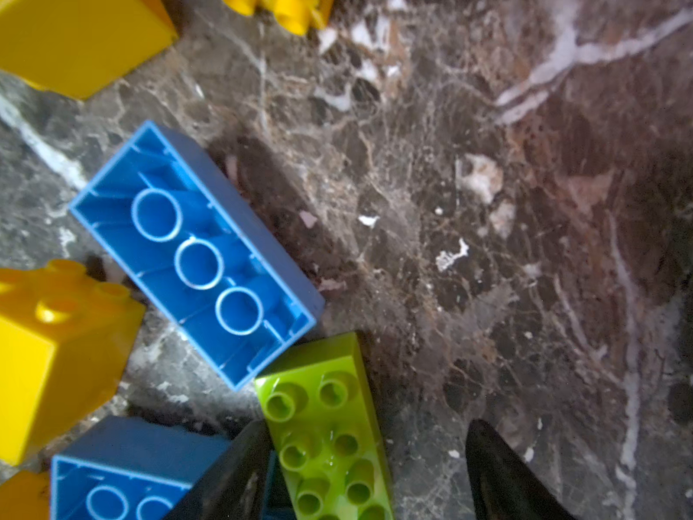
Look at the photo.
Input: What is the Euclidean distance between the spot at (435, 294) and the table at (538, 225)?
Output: 41mm
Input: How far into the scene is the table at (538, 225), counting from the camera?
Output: 94mm
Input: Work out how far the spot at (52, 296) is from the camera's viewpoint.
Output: 88mm
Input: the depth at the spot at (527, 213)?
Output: 94mm
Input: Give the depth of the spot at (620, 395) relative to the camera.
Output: 100mm
